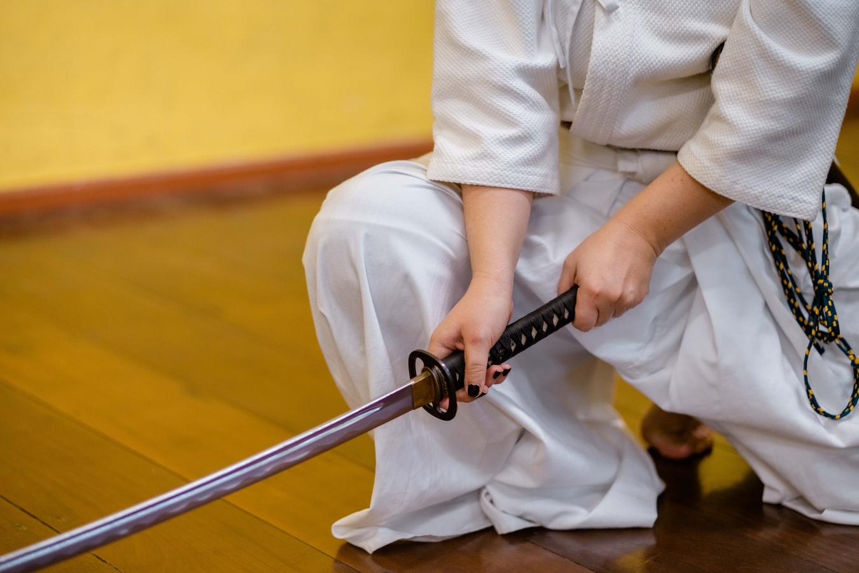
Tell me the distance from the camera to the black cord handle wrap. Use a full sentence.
Along the camera's viewing axis, the black cord handle wrap is 1.38 meters out.
